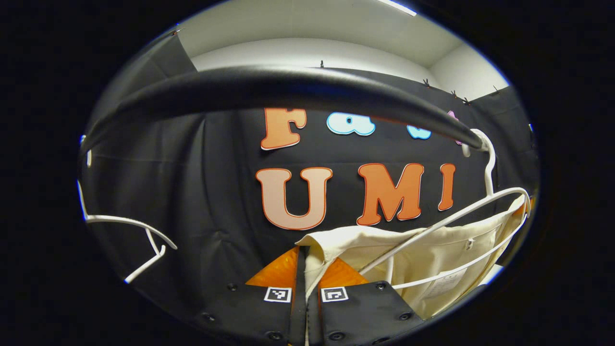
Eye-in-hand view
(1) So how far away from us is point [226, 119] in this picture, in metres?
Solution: 0.667
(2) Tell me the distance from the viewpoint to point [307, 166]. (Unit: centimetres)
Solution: 64.6
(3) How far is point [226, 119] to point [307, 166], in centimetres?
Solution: 50.6
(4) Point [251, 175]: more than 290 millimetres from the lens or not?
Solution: Yes.
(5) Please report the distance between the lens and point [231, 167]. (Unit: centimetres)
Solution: 66.4
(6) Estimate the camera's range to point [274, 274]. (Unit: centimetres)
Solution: 8.4
